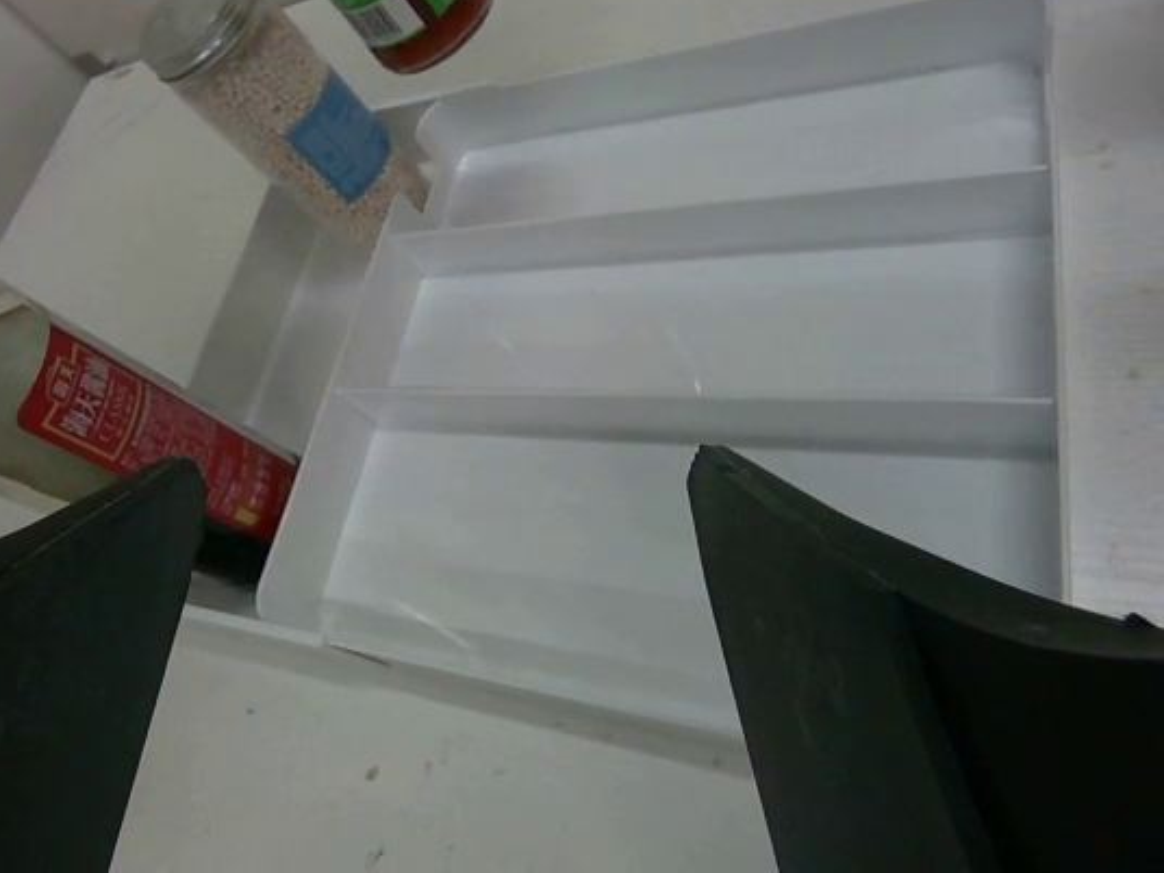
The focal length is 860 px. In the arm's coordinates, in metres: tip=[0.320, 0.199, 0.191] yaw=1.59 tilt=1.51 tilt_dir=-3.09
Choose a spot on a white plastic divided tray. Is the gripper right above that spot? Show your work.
White plastic divided tray: pixel (730, 48)
Going straight down, the gripper lands at: (733, 690)
Offset right in the image ≈ 0.058 m
Offset up in the image ≈ 0.239 m
Image right, in the arm's axes = (cos(yaw), sin(yaw)) = (cos(1.59), sin(1.59)) = (-0.019, 1.000)
Image up, in the arm's axes = (-sin(yaw), cos(yaw)) = (-1.000, -0.019)
Move = offset right × image right + offset up × image up = 0.058 × (-0.019, 1.000) + 0.239 × (-1.000, -0.019) = (-0.240, 0.053) m
New position = tip + move = (0.320, 0.199) + (-0.240, 0.053) = (0.080, 0.252) m
Length of the move = √((-0.240)² + 0.053²) = 0.246 m
Lined up (within 0.02 m)? 0.246 ≥ 0.02, so no
